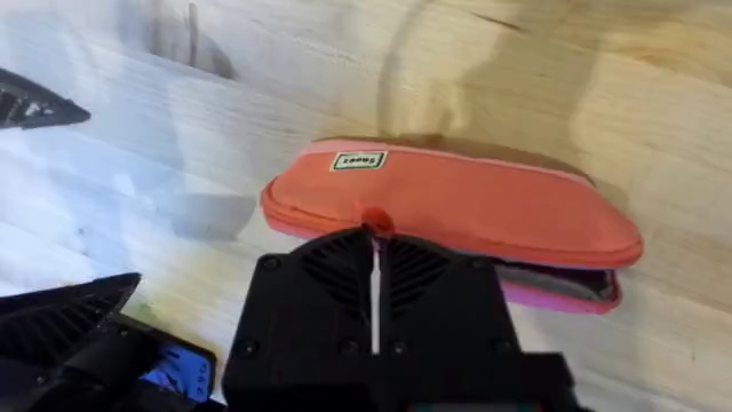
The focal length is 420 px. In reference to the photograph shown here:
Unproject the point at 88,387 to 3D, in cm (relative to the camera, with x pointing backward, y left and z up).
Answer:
(-39.6, 26.8, -17.8)

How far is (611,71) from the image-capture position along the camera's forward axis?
0.848ft

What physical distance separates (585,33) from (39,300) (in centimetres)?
35.2

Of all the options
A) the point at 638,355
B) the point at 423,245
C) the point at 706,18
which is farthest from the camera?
the point at 638,355

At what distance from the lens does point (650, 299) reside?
307 millimetres

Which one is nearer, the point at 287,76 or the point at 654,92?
the point at 654,92

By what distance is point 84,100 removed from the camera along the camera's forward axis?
1.202 feet

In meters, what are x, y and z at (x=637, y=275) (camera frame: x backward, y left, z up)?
(-0.302, -0.192, -0.054)

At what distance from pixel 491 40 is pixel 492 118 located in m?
0.050

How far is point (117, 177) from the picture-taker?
39.0cm

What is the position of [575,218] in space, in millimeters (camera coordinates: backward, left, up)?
(-237, -116, -10)

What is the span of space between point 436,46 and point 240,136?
17.0 cm

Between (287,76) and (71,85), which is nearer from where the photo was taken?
(287,76)

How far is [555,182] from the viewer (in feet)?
0.853

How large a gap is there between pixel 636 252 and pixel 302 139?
235mm

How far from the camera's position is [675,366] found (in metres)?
0.322

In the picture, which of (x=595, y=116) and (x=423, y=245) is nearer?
(x=423, y=245)

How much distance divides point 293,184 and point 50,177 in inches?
12.20

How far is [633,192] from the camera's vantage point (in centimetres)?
28.2

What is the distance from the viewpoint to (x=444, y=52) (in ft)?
0.915

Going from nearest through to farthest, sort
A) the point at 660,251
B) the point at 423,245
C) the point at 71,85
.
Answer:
1. the point at 423,245
2. the point at 660,251
3. the point at 71,85

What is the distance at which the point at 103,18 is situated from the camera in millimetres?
333

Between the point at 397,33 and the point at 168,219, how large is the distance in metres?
0.269
